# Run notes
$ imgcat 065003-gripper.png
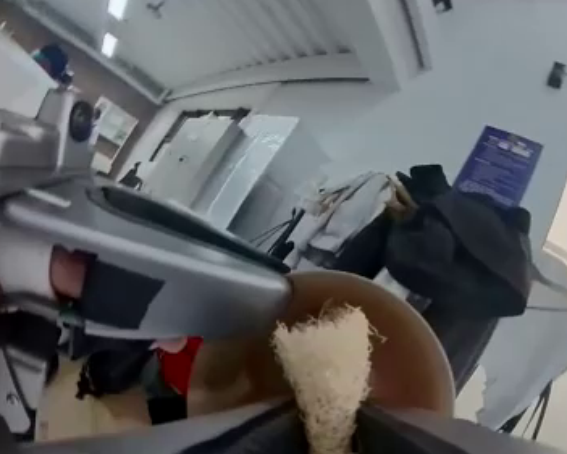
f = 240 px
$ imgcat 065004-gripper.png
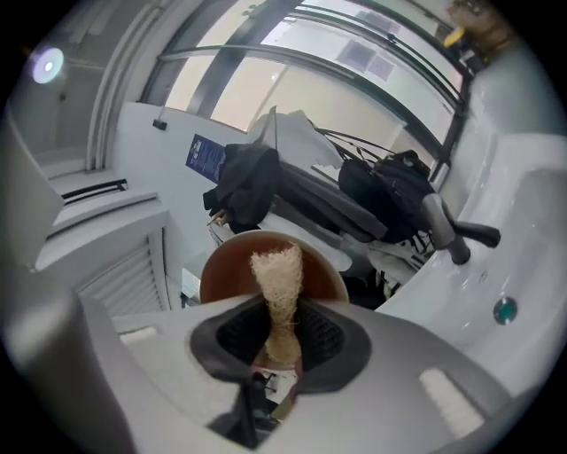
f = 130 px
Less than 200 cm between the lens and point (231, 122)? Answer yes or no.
Yes.
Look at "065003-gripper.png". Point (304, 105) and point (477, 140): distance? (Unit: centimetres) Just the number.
132.7
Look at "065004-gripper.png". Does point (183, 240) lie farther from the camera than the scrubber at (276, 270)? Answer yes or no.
Yes.
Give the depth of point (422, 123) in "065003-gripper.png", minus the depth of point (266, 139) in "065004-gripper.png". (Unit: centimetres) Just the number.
59.5
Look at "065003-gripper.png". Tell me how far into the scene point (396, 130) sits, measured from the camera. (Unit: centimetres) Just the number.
125.2
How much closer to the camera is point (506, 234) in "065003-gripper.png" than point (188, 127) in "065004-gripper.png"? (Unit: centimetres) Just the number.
42.4
